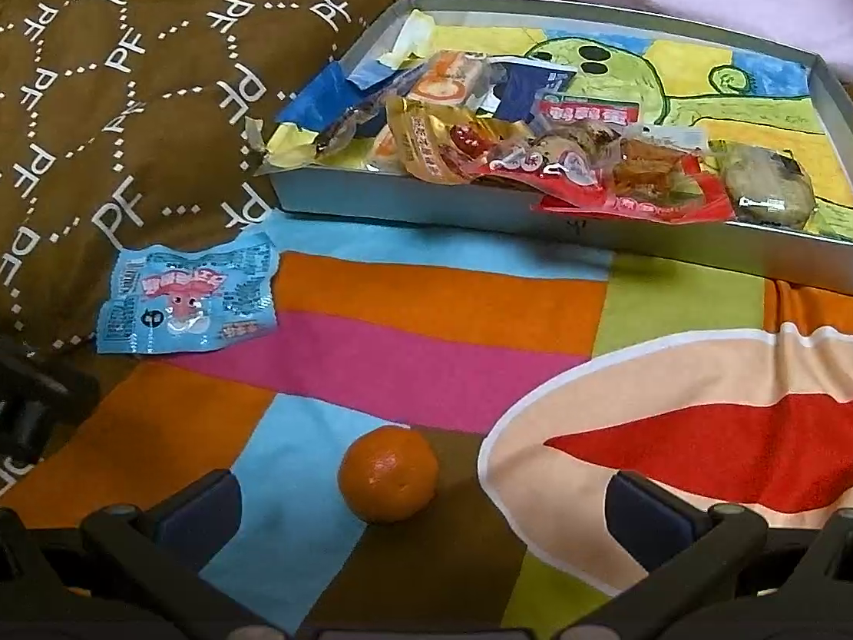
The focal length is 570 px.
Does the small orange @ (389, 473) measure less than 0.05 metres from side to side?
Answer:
yes
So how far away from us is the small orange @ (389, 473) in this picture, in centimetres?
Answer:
19.9 centimetres
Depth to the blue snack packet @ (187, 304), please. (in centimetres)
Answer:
25.0 centimetres
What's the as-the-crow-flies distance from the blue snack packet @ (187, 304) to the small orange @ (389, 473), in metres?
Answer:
0.127 metres
